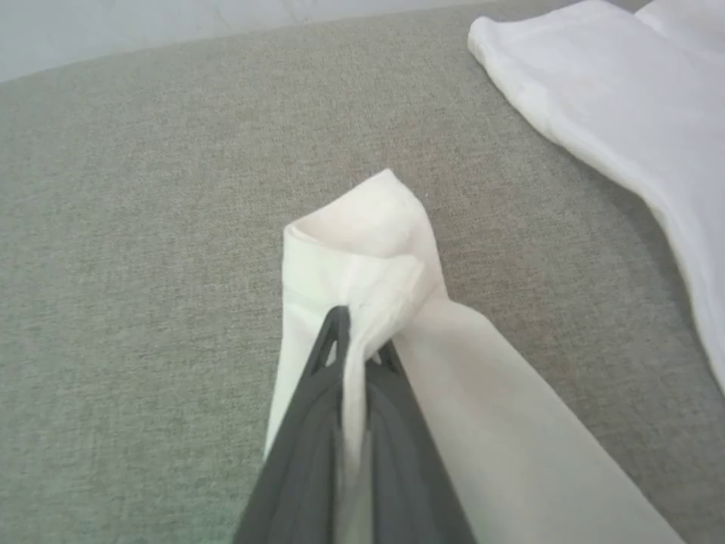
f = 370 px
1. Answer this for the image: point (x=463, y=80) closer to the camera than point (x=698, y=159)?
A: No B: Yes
A
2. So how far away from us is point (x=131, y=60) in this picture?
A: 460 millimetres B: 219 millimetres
B
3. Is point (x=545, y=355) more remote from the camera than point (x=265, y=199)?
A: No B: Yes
A
